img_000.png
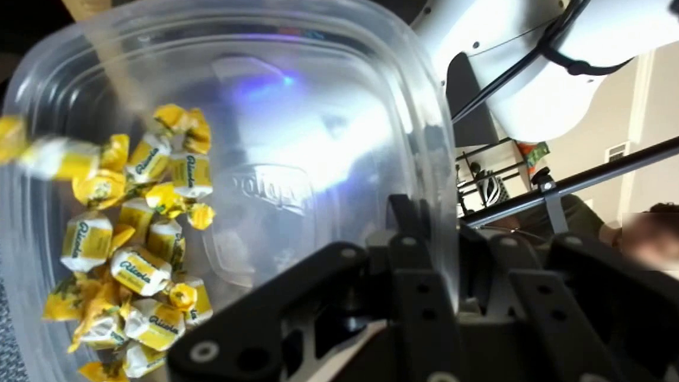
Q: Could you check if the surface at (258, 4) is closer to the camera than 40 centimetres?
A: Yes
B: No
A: A
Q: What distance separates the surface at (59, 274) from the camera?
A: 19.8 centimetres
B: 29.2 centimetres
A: A
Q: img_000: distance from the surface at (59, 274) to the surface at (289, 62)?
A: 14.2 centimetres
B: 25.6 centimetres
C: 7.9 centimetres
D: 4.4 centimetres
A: A
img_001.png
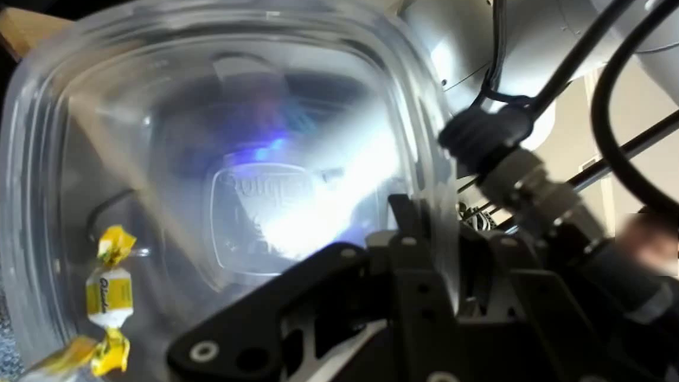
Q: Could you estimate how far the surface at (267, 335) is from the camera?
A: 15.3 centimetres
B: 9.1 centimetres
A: B
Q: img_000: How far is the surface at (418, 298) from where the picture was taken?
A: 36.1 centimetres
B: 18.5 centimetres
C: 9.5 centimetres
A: C
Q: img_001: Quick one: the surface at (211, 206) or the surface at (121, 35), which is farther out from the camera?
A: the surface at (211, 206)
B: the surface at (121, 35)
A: A
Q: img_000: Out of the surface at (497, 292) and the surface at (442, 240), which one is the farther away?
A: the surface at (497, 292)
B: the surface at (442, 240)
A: B
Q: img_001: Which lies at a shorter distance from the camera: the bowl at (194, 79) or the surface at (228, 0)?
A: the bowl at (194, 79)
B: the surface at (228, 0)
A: B
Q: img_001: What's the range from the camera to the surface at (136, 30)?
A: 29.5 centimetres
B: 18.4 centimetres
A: B
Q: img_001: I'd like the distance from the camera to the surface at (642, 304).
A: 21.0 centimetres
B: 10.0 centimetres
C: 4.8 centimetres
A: B
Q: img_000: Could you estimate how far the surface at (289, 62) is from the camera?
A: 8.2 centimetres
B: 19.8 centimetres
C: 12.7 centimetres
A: B
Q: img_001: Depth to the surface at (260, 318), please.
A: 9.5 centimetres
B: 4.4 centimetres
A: A
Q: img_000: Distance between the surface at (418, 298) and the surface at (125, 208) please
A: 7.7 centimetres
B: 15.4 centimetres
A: B
